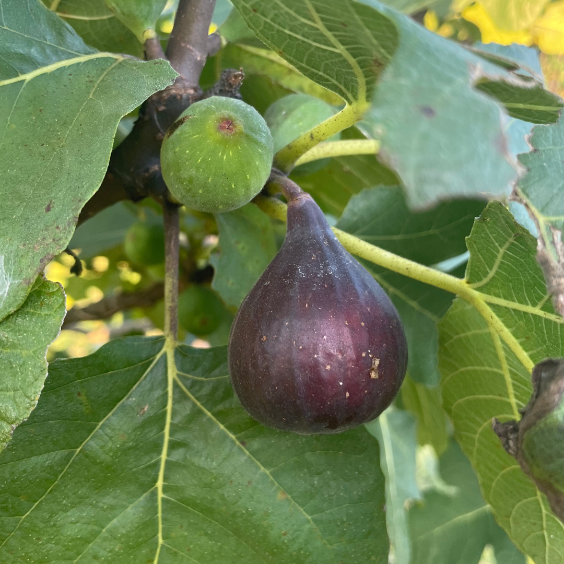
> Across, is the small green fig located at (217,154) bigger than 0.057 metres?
no
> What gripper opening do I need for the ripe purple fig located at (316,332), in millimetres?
43 millimetres
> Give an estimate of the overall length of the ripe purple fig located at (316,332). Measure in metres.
0.063 metres
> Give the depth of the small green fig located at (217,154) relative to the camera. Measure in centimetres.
21.5 centimetres
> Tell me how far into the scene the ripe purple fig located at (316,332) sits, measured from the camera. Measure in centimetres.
20.8 centimetres
